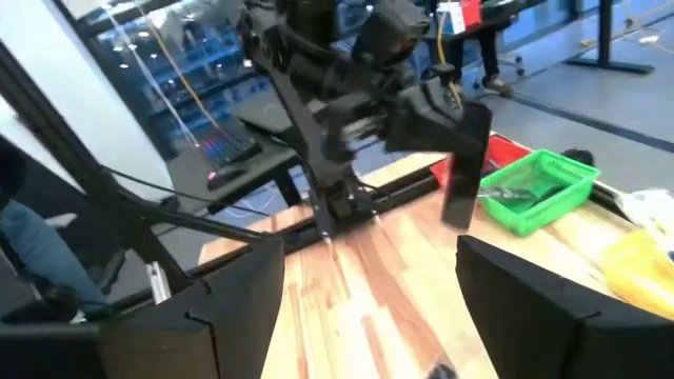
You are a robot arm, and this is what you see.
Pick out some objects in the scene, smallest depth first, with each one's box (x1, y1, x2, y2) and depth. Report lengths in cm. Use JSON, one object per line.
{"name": "yellow plastic bag", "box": [600, 230, 674, 320], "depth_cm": 39.6}
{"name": "black computer mouse", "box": [562, 148, 595, 166], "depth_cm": 58.6}
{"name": "green plastic basket", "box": [481, 149, 600, 237], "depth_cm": 60.1}
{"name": "red box", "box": [485, 135, 531, 167], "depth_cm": 67.0}
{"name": "red plastic basket", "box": [431, 135, 531, 190], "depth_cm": 67.3}
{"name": "black computer mouse", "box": [206, 166, 245, 191], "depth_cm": 96.7}
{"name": "black desk", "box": [167, 132, 301, 214], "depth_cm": 117.5}
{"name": "black computer keyboard", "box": [195, 117, 261, 168], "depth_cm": 120.5}
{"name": "black desk", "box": [567, 0, 655, 75], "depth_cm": 285.4}

